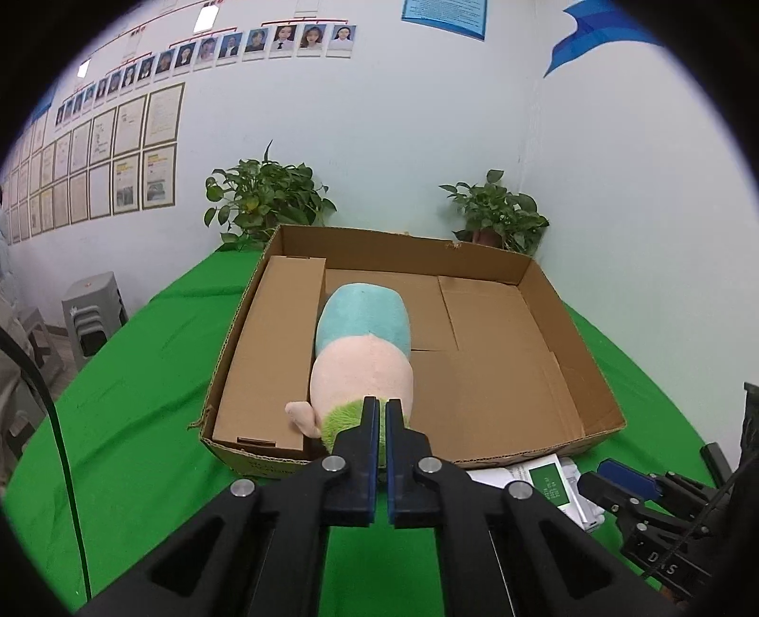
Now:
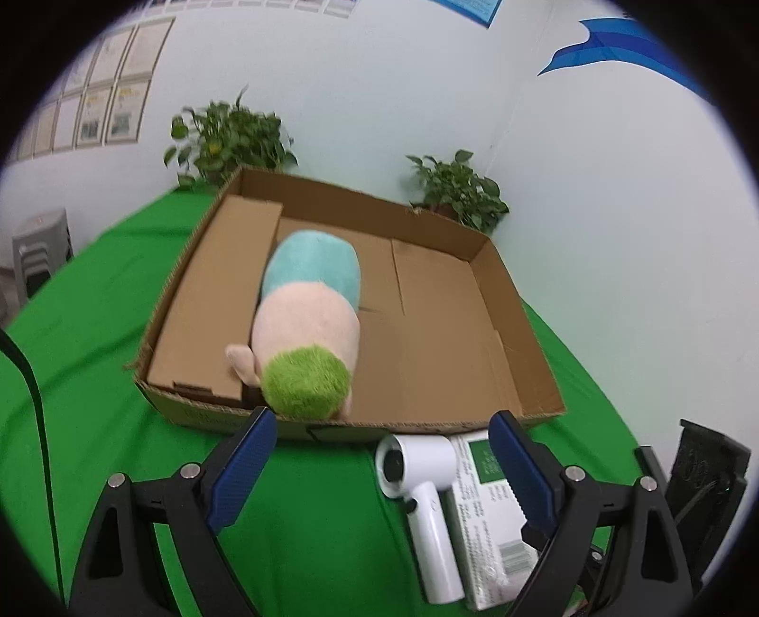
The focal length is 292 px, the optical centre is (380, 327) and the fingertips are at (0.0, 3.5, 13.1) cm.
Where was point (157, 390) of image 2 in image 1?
[222, 446]
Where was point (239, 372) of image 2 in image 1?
[300, 426]
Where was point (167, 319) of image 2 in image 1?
[227, 381]
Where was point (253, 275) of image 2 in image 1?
[306, 331]
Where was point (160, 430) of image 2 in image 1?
[226, 480]
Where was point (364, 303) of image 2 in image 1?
[416, 344]
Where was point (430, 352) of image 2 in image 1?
[487, 385]
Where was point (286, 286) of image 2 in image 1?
[338, 342]
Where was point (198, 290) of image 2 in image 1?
[253, 351]
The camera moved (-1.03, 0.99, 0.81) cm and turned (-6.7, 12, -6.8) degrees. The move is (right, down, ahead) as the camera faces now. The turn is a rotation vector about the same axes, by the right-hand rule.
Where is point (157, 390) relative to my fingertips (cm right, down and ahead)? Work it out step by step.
Same point in image 1: (222, 446)
Lens distortion: too large to triangulate
Estimated depth: about 16.7 cm
Right of the camera: about -16.6 cm
Down from the camera: about 4.7 cm
Offset = (right, down, depth) - fingertips = (-16.6, 4.7, 16.7) - (0.0, 3.5, 13.1) = (-16.6, 1.2, 3.6) cm
Is that point where the fingertips would close? no
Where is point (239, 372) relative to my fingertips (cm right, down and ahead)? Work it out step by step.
Same point in image 1: (300, 426)
Lens distortion: too large to triangulate
Estimated depth: about 19.9 cm
Right of the camera: about -10.5 cm
Down from the camera: about 3.3 cm
Offset = (right, down, depth) - fingertips = (-10.5, 3.3, 19.9) - (0.0, 3.5, 13.1) = (-10.5, -0.2, 6.8) cm
Is that point where the fingertips would close? no
